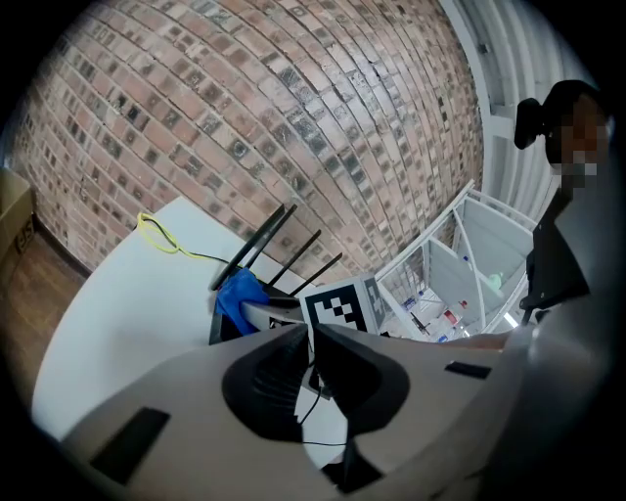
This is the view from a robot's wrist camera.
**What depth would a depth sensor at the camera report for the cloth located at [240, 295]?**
Close to 8 inches.

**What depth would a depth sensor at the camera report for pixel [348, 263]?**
Close to 29 inches.

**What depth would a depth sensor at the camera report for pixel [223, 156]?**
Close to 13 inches.

